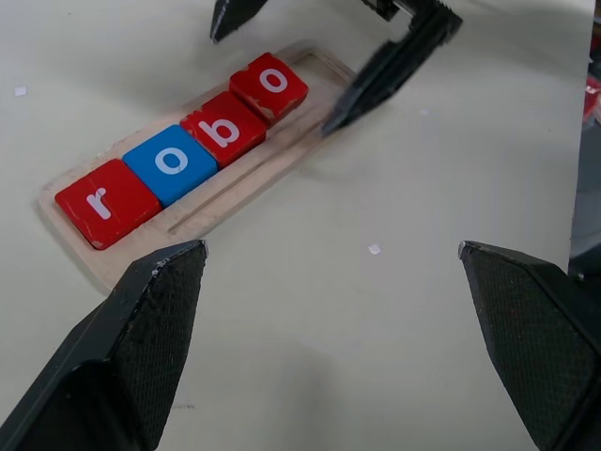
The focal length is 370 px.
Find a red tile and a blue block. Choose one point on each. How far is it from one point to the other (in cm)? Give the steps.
Red tile: at (109, 201), depth ≈ 15.8 cm
Blue block: at (172, 163), depth ≈ 16.9 cm
Gap across the image ≈ 2.9 cm
Depth gap = 16.9 − 15.8 = 1.1 cm
Straight-line distance = √(gap across the image² + depth gap²) = √(2.9² + 1.1²) = 3.1 cm
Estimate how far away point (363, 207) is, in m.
0.18
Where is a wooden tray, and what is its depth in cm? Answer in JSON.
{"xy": [186, 220], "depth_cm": 16.5}
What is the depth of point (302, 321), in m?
0.15
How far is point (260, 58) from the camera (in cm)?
19.5
